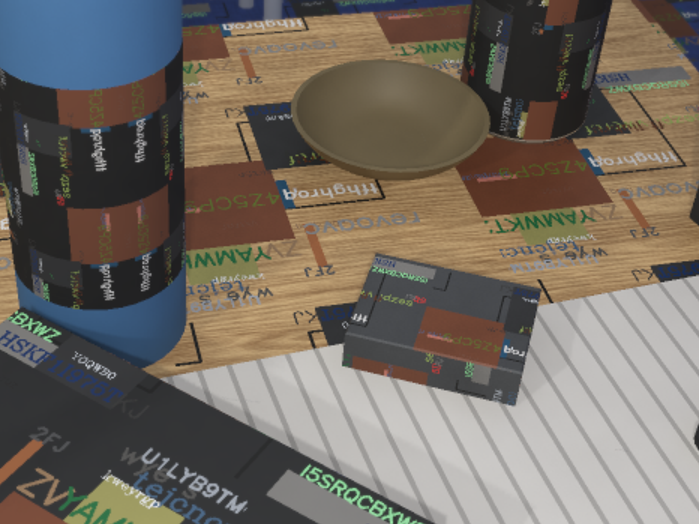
### Please identify which of the spot at (36, 251) and the bowl at (390, 119) is nearest the camera. Tell me briefly.
That's the spot at (36, 251).

### Find the distance between the can at (539, 20) and the camera. Tell me briefly.
It's 69.2 centimetres away.

### Looking at this photo, what's the depth of the spot at (482, 140)? Tell me briefly.
Close to 70.3 centimetres.

### Let me know the depth of the spot at (3, 364). Tell me briefly.
Looks like 53.9 centimetres.

### Find the depth of the spot at (501, 487). Tell me briefly.
I'd estimate 54.9 centimetres.

### How far away from the viewer does the spot at (632, 497) sit? Tell me briefly.
The spot at (632, 497) sits about 55.0 centimetres away.

